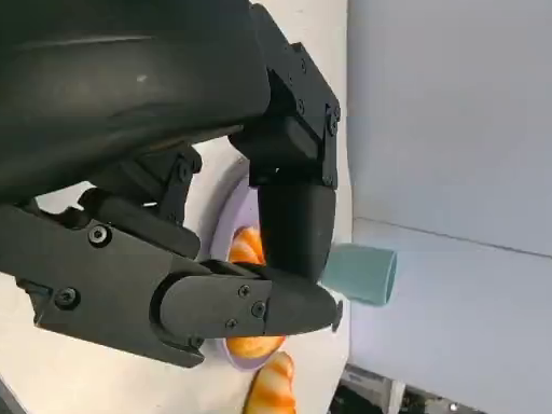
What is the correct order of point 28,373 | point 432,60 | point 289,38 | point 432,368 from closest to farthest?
1. point 28,373
2. point 289,38
3. point 432,60
4. point 432,368

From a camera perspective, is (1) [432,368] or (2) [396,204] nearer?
(2) [396,204]

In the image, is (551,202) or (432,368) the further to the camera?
(432,368)

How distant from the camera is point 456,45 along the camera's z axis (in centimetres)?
53.5

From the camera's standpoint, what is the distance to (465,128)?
58.5 centimetres

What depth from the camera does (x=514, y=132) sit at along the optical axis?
556 millimetres

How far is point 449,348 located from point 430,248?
251 millimetres

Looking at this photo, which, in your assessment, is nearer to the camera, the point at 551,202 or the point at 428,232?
the point at 551,202

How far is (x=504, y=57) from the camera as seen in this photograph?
0.516m

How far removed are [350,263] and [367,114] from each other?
226 mm

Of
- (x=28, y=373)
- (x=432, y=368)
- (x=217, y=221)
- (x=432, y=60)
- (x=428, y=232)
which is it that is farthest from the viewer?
(x=432, y=368)

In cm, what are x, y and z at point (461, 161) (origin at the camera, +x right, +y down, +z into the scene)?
(26.8, -6.6, 61.2)

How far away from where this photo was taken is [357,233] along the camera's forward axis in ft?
2.574

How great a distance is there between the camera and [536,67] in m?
0.505

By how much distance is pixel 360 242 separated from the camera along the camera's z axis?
791 millimetres

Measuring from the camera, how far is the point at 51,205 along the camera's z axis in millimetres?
198

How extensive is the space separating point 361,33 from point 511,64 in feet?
0.633

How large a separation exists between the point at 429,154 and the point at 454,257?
0.193m

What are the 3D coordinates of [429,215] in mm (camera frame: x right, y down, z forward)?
(249, 14, 687)

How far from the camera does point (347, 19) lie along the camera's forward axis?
1.923 ft

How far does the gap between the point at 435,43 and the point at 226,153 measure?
1.161ft

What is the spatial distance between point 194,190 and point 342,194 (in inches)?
16.06

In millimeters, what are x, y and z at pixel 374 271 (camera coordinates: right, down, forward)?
(142, 93, 610)
